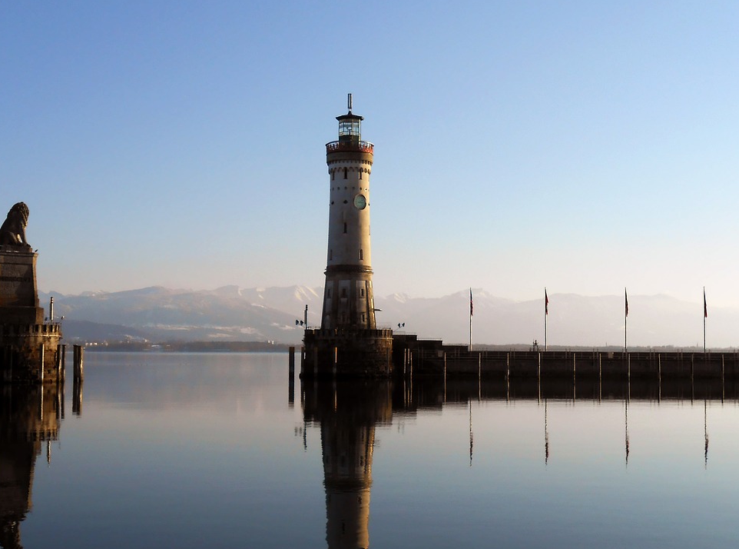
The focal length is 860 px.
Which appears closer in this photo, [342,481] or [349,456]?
[342,481]

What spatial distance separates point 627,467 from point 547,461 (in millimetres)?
3456

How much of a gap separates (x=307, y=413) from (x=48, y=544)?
38.3 m

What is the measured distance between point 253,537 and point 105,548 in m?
3.77

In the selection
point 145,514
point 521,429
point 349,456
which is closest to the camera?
point 145,514

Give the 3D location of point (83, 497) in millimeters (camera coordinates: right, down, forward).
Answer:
(-9427, 7373, 28507)

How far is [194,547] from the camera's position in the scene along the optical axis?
2179 cm

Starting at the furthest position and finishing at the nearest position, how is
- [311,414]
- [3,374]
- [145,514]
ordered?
[3,374], [311,414], [145,514]

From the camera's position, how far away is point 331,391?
3096 inches

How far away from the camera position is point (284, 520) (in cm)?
2514

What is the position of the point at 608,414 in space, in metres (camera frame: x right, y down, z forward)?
(16.87, 9.88, 59.93)

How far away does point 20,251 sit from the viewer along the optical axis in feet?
260

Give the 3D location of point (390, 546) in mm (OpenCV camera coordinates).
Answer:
(547, 6985, 21916)

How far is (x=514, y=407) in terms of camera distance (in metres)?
65.0

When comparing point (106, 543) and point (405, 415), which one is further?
point (405, 415)

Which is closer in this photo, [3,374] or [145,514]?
[145,514]

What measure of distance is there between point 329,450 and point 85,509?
1534 centimetres

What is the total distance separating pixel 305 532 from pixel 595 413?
41126 mm

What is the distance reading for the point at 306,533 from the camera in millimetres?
23494

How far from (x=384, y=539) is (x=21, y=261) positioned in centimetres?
6519

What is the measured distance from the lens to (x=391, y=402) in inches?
2621

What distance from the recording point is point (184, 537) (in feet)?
75.2

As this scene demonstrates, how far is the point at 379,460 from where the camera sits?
3691 cm
